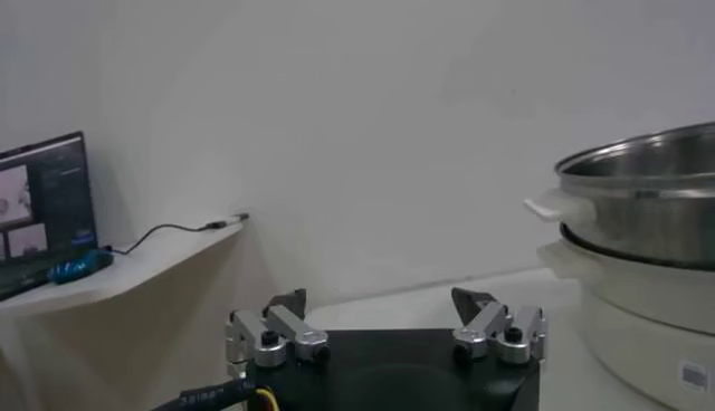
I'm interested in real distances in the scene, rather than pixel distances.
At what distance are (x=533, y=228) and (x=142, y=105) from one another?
80.5 centimetres

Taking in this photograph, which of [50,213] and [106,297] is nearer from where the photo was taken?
[106,297]

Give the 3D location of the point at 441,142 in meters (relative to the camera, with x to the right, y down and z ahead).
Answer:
(0.147, -0.121, 0.668)

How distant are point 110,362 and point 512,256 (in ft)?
3.096

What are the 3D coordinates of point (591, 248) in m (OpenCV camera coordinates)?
(0.222, 0.038, 0.350)

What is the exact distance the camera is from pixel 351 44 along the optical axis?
0.661m

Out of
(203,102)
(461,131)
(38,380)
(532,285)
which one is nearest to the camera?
(532,285)

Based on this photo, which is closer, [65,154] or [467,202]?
[467,202]

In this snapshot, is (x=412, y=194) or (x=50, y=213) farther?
(x=50, y=213)

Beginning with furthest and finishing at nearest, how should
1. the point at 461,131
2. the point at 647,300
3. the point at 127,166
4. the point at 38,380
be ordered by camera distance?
1. the point at 38,380
2. the point at 127,166
3. the point at 461,131
4. the point at 647,300

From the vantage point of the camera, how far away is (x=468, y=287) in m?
0.673

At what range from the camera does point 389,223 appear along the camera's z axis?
71.1 centimetres

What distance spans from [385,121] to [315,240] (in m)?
0.271

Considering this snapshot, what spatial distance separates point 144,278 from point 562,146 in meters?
0.688

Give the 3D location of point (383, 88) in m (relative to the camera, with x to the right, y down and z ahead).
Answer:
(0.041, -0.218, 0.666)

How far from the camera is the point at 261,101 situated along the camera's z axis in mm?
704

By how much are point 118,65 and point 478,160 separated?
0.735 metres

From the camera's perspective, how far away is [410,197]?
2.280 ft

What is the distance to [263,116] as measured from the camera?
0.709 m

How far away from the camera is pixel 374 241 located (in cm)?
72.2

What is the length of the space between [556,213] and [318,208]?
463 mm

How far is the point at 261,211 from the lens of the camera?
0.745 meters

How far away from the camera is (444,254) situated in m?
0.707
